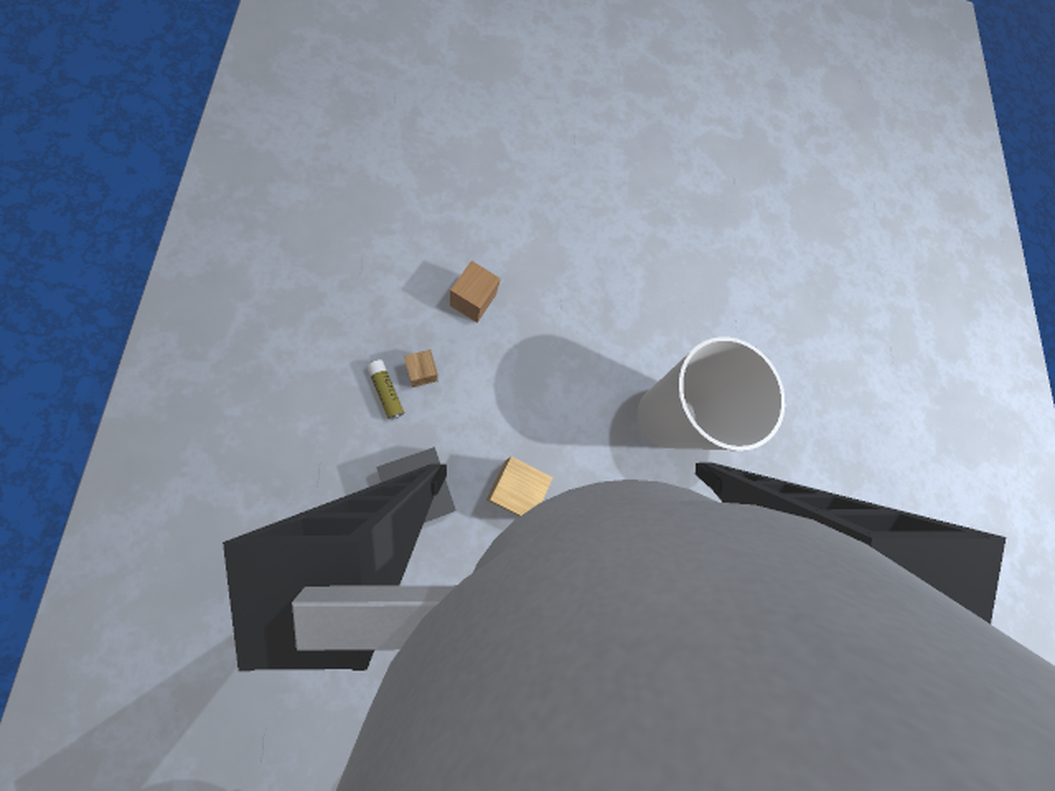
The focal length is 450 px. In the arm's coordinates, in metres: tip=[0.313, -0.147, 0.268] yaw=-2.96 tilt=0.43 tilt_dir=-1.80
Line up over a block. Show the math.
Block: pixel (518, 486)
Spot straight below the gripper: (504, 485)
Error right in the picture ≈ 0.011 m
Error up in the picture ≈ -0.001 m
Picture right, in the arm's axes = (cos(yaw), sin(yaw)) = (cos(-2.96), sin(-2.96)) = (-0.984, -0.181)
Picture up, in the arm's axes = (-sin(yaw), cos(yaw)) = (0.181, -0.984)
Move = error right × picture right + error up × picture up = 0.011 × (-0.984, -0.181) + (-0.001) × (0.181, -0.984) = (-0.011, -0.001) m
Goal = tip + move = (0.313, -0.147) + (-0.011, -0.001) = (0.302, -0.148) m
Length of the move = √((-0.011)² + (-0.001)²) = 0.011 m
Already lined up (within 0.02 m)? 0.011 < 0.02, so yes
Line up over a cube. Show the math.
Cube: pixel (421, 368)
Spot straight below the gripper: (504, 485)
Error right in the picture ≈ -0.070 m
Error up in the picture ≈ 0.096 m
Picture right, in the arm's axes = (cos(yaw), sin(yaw)) = (cos(-2.96), sin(-2.96)) = (-0.984, -0.181)
Picture up, in the arm's axes = (-sin(yaw), cos(yaw)) = (0.181, -0.984)
Move = error right × picture right + error up × picture up = -0.070 × (-0.984, -0.181) + 0.096 × (0.181, -0.984) = (0.086, -0.082) m
Goal = tip + move = (0.313, -0.147) + (0.086, -0.082) = (0.399, -0.229) m
Length of the move = √(0.086² + (-0.082)²) = 0.119 m
Already lined up (within 0.02 m)? 0.119 ≥ 0.02, so no
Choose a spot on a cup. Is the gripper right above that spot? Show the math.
Cup: pixel (716, 397)
Spot straight below the gripper: (504, 485)
Error right in the picture ≈ 0.191 m
Error up in the picture ≈ 0.078 m
Picture right, in the arm's axes = (cos(yaw), sin(yaw)) = (cos(-2.96), sin(-2.96)) = (-0.984, -0.181)
Picture up, in the arm's axes = (-sin(yaw), cos(yaw)) = (0.181, -0.984)
Move = error right × picture right + error up × picture up = 0.191 × (-0.984, -0.181) + 0.078 × (0.181, -0.984) = (-0.174, -0.111) m
Goal = tip + move = (0.313, -0.147) + (-0.174, -0.111) = (0.139, -0.258) m
Length of the move = √((-0.174)² + (-0.111)²) = 0.206 m
Lined up (within 0.02 m)? 0.206 ≥ 0.02, so no
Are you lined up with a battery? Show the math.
Battery: pixel (384, 389)
Spot straight below the gripper: (504, 485)
Error right in the picture ≈ -0.099 m
Error up in the picture ≈ 0.078 m
Picture right, in the arm's axes = (cos(yaw), sin(yaw)) = (cos(-2.96), sin(-2.96)) = (-0.984, -0.181)
Picture up, in the arm's axes = (-sin(yaw), cos(yaw)) = (0.181, -0.984)
Move = error right × picture right + error up × picture up = -0.099 × (-0.984, -0.181) + 0.078 × (0.181, -0.984) = (0.112, -0.059) m
Goal = tip + move = (0.313, -0.147) + (0.112, -0.059) = (0.425, -0.206) m
Length of the move = √(0.112² + (-0.059)²) = 0.127 m
Lined up (within 0.02 m)? 0.127 ≥ 0.02, so no
